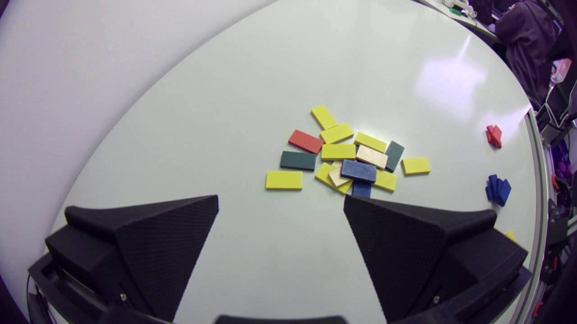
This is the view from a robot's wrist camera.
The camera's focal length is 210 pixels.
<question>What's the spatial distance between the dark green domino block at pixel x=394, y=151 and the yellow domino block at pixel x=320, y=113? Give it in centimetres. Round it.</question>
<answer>13</answer>
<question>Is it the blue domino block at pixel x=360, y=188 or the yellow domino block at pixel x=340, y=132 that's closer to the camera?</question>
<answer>blue domino block</answer>
